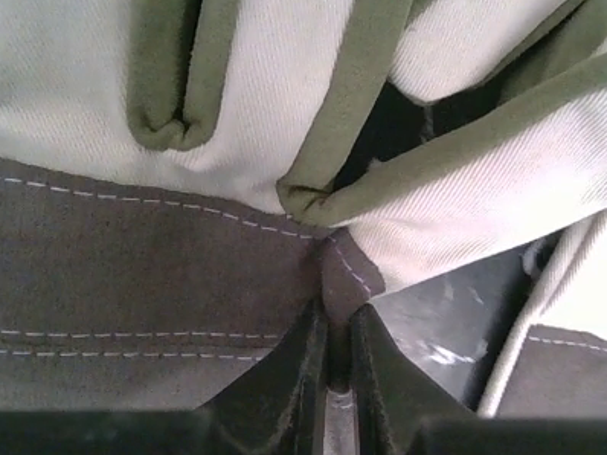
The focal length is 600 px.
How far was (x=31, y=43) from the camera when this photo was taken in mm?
114

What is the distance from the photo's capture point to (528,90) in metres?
0.130

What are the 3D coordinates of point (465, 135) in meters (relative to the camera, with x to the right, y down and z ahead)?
(0.035, -0.020, 0.127)

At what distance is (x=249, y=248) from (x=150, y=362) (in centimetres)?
3.8

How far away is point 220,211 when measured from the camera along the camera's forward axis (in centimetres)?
13.9

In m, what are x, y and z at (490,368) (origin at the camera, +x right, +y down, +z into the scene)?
(0.054, 0.041, 0.168)

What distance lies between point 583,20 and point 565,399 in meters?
0.106

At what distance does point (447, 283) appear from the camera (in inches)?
6.16

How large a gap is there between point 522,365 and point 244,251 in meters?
0.084

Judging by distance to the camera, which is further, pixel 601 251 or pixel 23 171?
pixel 601 251

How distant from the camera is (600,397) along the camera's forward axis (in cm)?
17.3

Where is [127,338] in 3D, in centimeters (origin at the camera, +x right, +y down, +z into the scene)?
(-4.2, 2.7, 14.6)

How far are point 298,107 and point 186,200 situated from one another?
3.3 centimetres

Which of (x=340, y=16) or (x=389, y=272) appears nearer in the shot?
(x=340, y=16)

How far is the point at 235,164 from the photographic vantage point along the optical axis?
5.15 inches

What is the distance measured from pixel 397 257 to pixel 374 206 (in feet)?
0.050

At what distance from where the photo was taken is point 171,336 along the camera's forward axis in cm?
14.8

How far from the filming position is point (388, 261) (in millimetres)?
139

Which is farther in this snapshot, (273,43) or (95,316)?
(95,316)

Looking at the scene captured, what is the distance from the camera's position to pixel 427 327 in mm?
160

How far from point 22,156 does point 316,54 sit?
0.063 m
